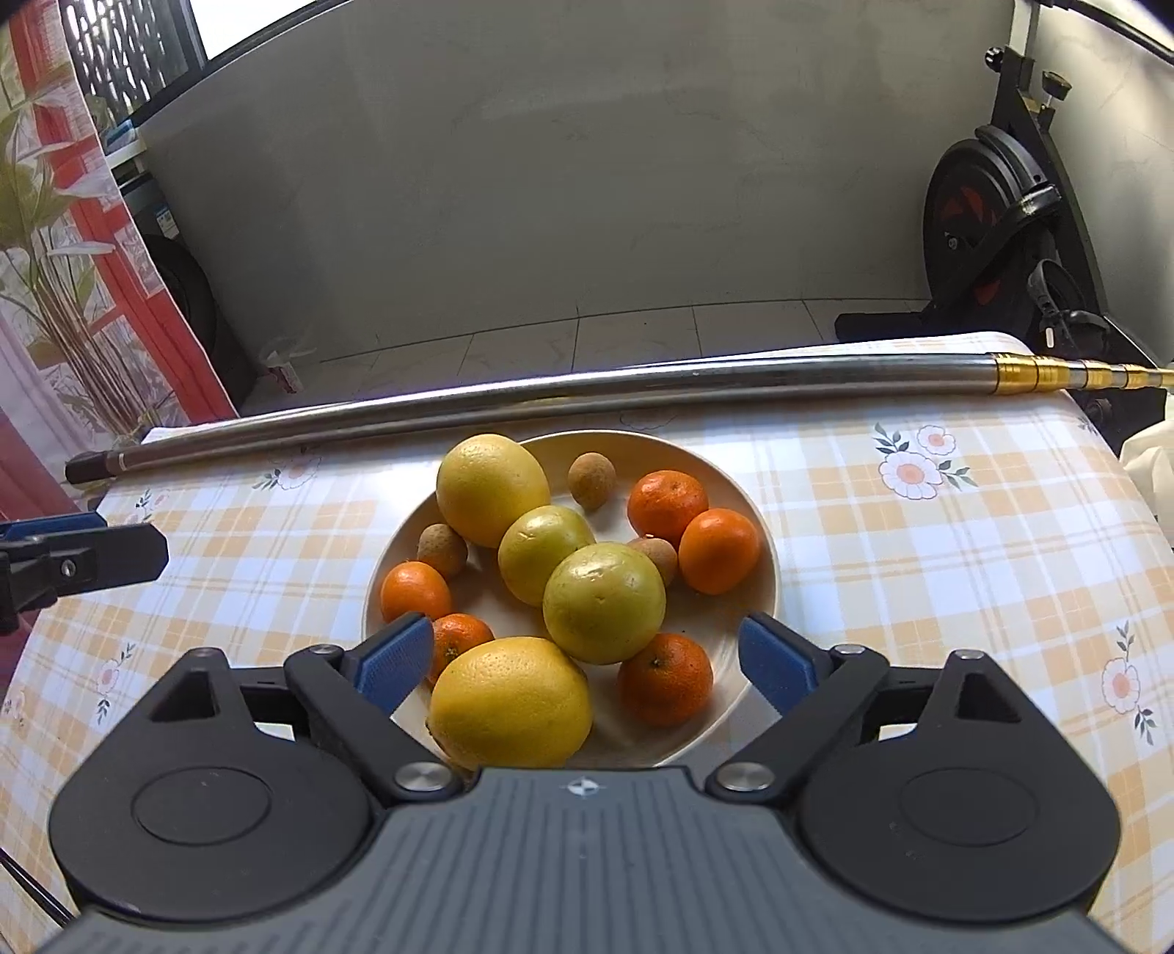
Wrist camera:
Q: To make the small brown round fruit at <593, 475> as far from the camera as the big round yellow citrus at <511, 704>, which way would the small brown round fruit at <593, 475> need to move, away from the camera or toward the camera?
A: toward the camera
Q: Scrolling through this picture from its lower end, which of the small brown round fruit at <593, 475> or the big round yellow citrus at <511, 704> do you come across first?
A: the big round yellow citrus
